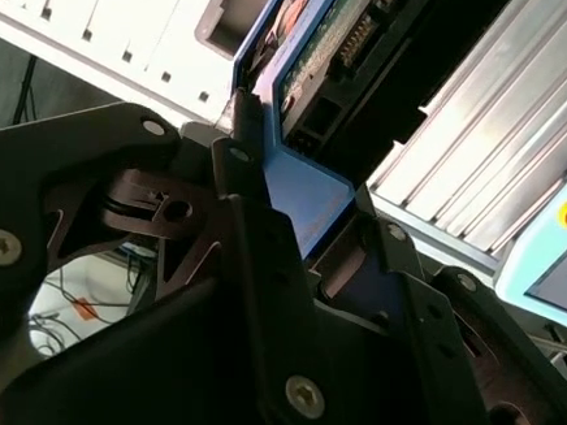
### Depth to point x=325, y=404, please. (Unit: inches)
2.7 in.

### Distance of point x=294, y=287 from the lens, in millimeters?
84 mm.

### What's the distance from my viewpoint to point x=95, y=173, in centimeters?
9.2 cm.

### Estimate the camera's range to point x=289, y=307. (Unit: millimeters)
79 mm.

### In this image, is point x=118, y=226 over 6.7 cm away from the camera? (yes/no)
Yes.

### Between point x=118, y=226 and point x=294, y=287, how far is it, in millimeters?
42 mm.

